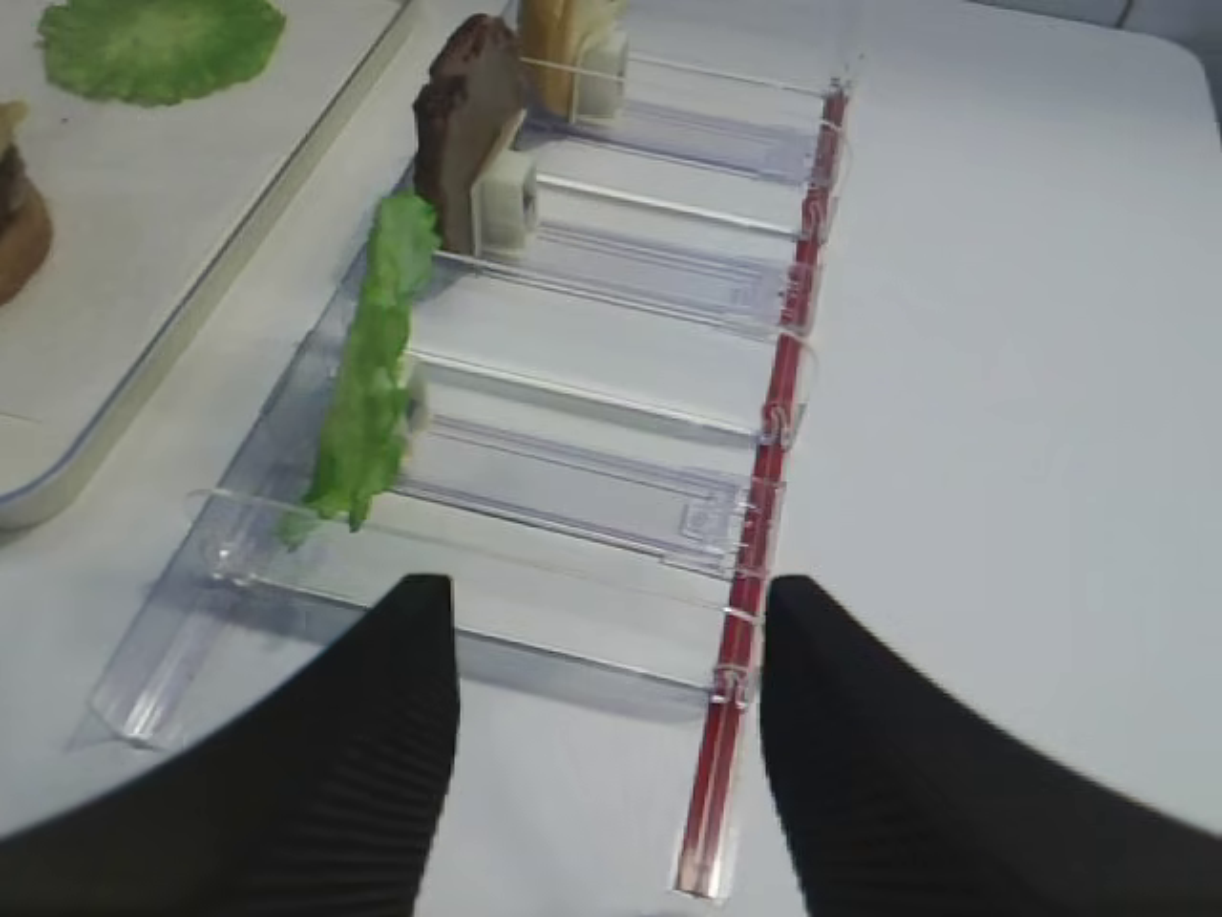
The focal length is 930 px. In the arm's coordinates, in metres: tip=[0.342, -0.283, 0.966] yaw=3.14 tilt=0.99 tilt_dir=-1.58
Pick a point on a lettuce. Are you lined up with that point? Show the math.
Lettuce: at (375, 383)
Where the gripper would land if it went straight down: (602, 873)
Gap right in the image ≈ -0.062 m
Gap up in the image ≈ 0.102 m
Image right, in the arm's axes = (cos(yaw), sin(yaw)) = (cos(3.14), sin(3.14)) = (-1.000, 0.002)
Image up, in the arm's axes = (-sin(yaw), cos(yaw)) = (-0.002, -1.000)
Move = gap right × image right + gap up × image up = -0.062 × (-1.000, 0.002) + 0.102 × (-0.002, -1.000) = (0.062, -0.102) m
Target = tip + move = (0.342, -0.283) + (0.062, -0.102) = (0.404, -0.385) m
Length of the move = √(0.062² + (-0.102)²) = 0.119 m
Lined up (within 0.02 m)? 0.119 ≥ 0.02, so no
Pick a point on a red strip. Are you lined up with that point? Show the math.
Red strip: at (776, 459)
Where the gripper would land if it went straight down: (602, 873)
Gap right in the image ≈ 0.064 m
Gap up in the image ≈ 0.144 m
Image right, in the arm's axes = (cos(yaw), sin(yaw)) = (cos(3.14), sin(3.14)) = (-1.000, 0.002)
Image up, in the arm's axes = (-sin(yaw), cos(yaw)) = (-0.002, -1.000)
Move = gap right × image right + gap up × image up = 0.064 × (-1.000, 0.002) + 0.144 × (-0.002, -1.000) = (-0.064, -0.144) m
Target = tip + move = (0.342, -0.283) + (-0.064, -0.144) = (0.278, -0.427) m
Length of the move = √((-0.064)² + (-0.144)²) = 0.158 m
Lined up (within 0.02 m)? 0.158 ≥ 0.02, so no
